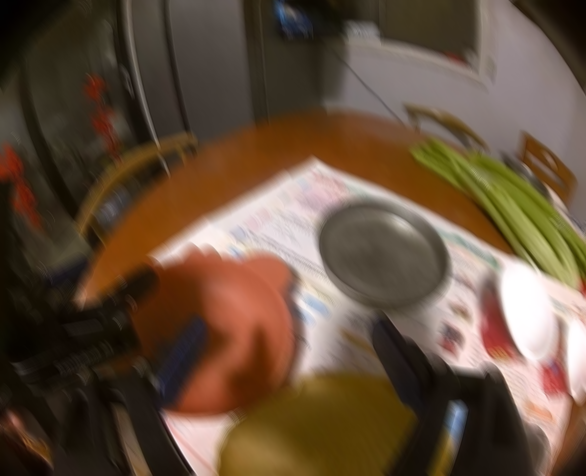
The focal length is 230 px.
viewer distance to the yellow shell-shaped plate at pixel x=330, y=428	11.5 centimetres
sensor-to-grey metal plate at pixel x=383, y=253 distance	21.8 centimetres
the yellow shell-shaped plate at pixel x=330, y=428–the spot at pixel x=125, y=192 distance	153.8 centimetres
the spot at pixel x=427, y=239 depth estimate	21.9 centimetres
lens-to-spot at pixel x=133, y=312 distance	15.9 centimetres
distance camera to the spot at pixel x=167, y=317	17.1 centimetres
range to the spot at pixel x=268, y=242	23.1 centimetres
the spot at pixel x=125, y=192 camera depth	110.2 centimetres
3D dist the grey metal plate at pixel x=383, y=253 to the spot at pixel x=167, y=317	21.6 centimetres
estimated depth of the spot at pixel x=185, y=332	9.0 centimetres
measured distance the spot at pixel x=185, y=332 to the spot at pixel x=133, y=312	11.6 centimetres
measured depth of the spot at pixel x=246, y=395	12.6 centimetres
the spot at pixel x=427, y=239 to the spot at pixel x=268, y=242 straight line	17.7 centimetres
